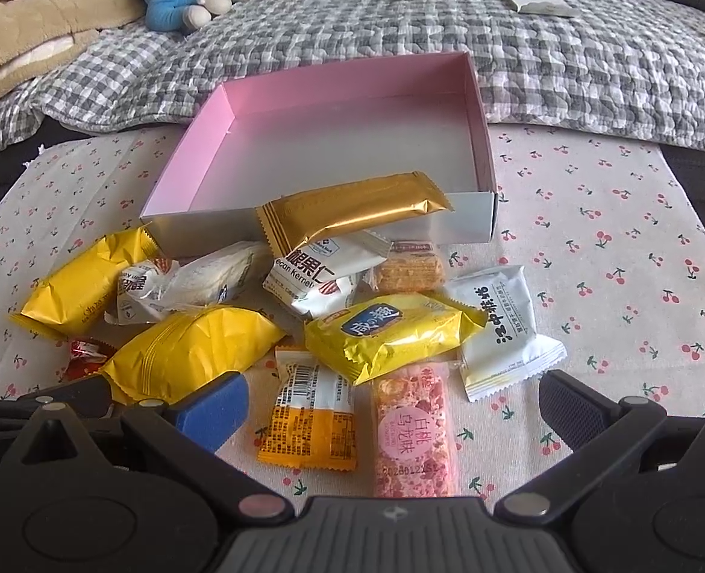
Out of point (597, 75) and point (185, 357), closest to the camera is point (185, 357).
The distance from the camera to point (341, 290) is 25.2 centimeters.
The distance from the camera to point (257, 287) comes out to 28.8 centimeters.
In the real scene, point (669, 38) and point (275, 537) are separated by 63.0 centimeters, point to point.
Of the two, point (669, 38) and point (293, 321), the one nearest the camera is point (293, 321).
In the real scene, point (597, 75) and point (293, 321) are separated by 37.4 centimeters, point to point.
The image puts point (275, 537) at a depth of 5.1 centimeters.
